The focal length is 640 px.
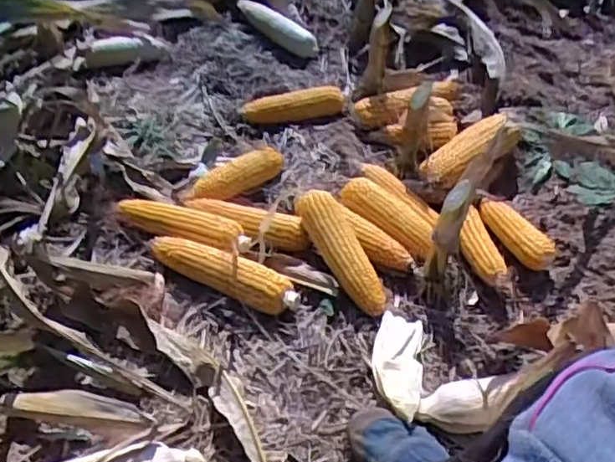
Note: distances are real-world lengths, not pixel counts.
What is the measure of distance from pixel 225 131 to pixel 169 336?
506 millimetres

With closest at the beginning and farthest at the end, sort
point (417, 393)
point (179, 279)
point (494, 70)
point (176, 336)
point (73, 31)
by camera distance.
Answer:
point (417, 393), point (176, 336), point (179, 279), point (494, 70), point (73, 31)

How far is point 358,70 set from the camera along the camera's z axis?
1.431 metres

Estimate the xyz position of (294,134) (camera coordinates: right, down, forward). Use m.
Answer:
(-0.024, -0.188, 1.255)

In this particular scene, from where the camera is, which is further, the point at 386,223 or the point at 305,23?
the point at 305,23

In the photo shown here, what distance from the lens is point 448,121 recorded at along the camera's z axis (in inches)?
48.00

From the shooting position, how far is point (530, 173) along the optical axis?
114.2 cm

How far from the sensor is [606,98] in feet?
4.595

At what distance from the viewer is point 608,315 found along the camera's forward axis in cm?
89.8

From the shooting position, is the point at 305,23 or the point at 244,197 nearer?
the point at 244,197

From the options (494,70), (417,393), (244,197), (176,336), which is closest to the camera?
(417,393)

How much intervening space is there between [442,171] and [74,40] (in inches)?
32.25

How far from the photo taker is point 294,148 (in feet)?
4.027

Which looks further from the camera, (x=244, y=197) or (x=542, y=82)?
(x=542, y=82)

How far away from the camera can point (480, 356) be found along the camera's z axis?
87.9cm

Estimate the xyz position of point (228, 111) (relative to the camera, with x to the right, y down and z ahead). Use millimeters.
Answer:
(-156, -237, 1288)

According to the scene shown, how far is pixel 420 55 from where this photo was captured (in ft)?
4.719

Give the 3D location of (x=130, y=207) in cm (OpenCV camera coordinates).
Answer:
(-28.4, -3.8, 104.0)

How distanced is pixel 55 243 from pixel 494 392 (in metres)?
0.709

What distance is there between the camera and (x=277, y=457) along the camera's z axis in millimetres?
771

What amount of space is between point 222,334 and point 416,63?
2.774 ft

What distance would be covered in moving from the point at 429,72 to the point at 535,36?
1.190ft

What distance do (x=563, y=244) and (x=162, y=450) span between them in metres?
0.673
